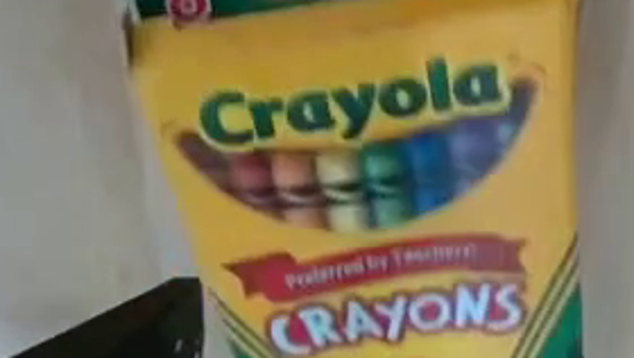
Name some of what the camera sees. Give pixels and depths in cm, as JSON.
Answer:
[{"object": "yellow-and-green crayon box", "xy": [365, 162], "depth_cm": 12.7}]

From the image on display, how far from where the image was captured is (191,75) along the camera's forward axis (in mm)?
124

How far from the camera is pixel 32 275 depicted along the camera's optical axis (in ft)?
0.517

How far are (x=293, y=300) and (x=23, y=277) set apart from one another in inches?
2.26

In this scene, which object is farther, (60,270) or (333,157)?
(60,270)

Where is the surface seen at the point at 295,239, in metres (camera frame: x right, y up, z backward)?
(-0.004, -0.011, -0.137)

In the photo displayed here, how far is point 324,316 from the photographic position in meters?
0.145

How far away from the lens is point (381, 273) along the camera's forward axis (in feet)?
0.454

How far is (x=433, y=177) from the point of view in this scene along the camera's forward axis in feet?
0.418

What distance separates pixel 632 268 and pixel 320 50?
0.081 meters

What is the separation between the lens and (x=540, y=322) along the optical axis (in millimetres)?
143

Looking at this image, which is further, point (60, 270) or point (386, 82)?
point (60, 270)

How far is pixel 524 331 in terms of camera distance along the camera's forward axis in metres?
0.144

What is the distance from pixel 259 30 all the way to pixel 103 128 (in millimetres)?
38

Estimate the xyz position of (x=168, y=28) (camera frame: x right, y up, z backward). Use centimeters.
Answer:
(-2.4, 2.5, -12.5)

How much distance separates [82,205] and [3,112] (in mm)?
22

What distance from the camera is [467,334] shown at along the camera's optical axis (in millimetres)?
145

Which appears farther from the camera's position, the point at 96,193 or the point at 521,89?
the point at 96,193
